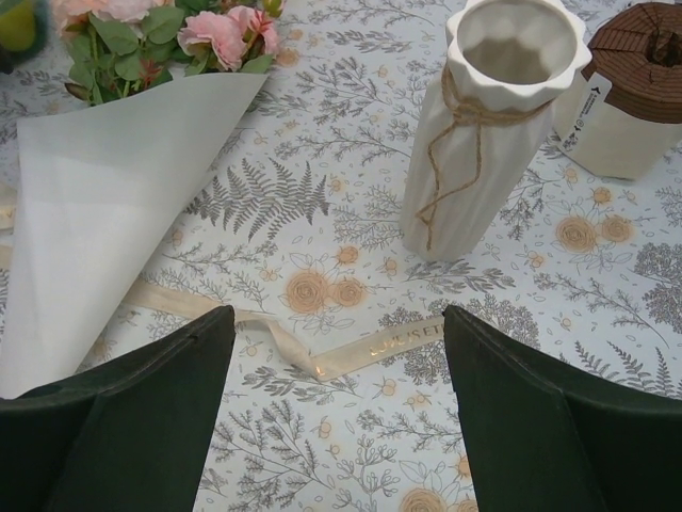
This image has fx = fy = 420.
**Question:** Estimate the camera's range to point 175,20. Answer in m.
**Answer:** 0.479 metres.

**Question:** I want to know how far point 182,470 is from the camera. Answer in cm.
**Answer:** 10.2 centimetres.

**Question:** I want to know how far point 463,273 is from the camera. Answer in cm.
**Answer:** 41.7 centimetres.

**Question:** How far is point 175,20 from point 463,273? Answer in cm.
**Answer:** 43.1 centimetres.

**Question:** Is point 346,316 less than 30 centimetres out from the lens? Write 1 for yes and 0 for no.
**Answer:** 0

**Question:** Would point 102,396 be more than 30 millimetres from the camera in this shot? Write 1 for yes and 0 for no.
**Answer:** 1

